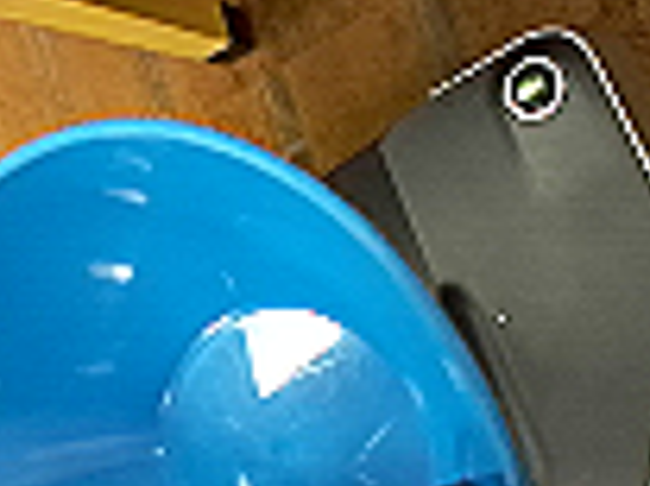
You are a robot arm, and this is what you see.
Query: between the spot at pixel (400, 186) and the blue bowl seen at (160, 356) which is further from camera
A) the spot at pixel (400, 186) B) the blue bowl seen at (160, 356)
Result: A
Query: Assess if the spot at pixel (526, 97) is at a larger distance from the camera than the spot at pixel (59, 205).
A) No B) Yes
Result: B
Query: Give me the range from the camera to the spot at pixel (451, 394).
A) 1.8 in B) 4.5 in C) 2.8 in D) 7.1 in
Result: B
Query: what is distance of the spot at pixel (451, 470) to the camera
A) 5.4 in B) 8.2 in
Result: A
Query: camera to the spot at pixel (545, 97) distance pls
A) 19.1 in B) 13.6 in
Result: A
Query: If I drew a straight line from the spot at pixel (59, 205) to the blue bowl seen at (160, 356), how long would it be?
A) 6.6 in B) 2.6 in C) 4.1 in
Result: B
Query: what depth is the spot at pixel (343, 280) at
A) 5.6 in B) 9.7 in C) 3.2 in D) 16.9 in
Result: A
